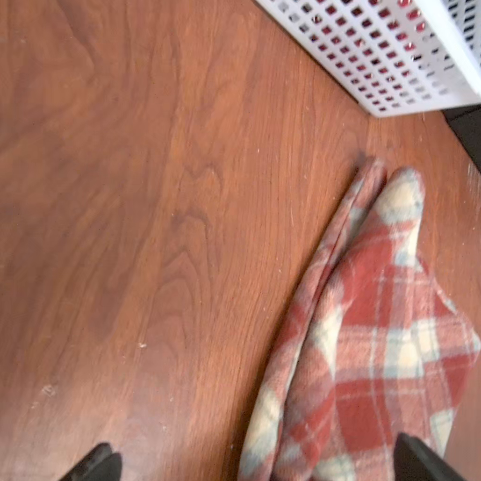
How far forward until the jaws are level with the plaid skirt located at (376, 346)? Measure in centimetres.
15.6 centimetres
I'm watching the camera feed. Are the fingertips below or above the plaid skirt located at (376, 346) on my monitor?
below
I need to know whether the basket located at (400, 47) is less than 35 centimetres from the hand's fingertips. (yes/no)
yes
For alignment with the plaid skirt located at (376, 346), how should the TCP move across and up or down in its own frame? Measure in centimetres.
10.1 centimetres right; 9.2 centimetres down
